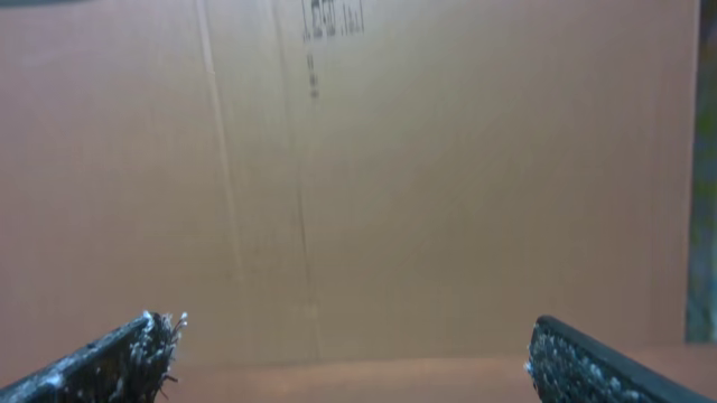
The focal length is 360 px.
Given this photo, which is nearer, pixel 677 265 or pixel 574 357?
pixel 574 357

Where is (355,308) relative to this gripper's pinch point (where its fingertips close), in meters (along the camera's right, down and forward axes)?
(0.001, 0.174, 0.604)

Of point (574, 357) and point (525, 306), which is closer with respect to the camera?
point (574, 357)

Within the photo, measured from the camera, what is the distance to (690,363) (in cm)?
59.5

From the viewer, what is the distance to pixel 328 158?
0.666 metres

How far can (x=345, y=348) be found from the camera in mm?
711

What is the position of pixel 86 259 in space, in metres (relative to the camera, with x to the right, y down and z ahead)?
(-0.557, 0.123, 0.747)

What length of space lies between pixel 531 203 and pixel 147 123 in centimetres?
72.8

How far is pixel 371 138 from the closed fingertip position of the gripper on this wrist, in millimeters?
576

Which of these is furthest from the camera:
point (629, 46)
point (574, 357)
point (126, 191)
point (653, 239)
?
point (126, 191)

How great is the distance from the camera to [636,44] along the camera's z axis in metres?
0.582

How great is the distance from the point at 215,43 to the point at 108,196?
37.4 cm

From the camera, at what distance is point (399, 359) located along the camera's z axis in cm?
70.2

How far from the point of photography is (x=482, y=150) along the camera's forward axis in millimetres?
633

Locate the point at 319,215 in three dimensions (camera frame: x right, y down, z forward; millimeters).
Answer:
(-66, 29, 683)

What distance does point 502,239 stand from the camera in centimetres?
65.1

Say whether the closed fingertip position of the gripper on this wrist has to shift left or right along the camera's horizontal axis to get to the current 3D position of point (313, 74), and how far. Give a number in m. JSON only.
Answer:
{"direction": "left", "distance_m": 0.075}

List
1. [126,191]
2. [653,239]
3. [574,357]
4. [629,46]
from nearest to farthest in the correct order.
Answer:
1. [574,357]
2. [629,46]
3. [653,239]
4. [126,191]

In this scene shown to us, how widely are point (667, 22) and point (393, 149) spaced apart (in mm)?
474

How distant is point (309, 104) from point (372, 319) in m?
0.420

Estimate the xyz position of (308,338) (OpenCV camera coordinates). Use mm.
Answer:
(-92, 274, 717)

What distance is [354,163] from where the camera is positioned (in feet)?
2.171

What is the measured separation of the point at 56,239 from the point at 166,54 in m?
0.450

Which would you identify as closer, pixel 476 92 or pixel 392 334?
pixel 476 92

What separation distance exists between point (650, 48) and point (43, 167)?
1.134m

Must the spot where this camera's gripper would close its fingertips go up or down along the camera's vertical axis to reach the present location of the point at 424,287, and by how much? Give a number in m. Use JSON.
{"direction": "down", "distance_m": 0.128}

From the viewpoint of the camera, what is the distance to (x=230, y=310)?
72.9cm
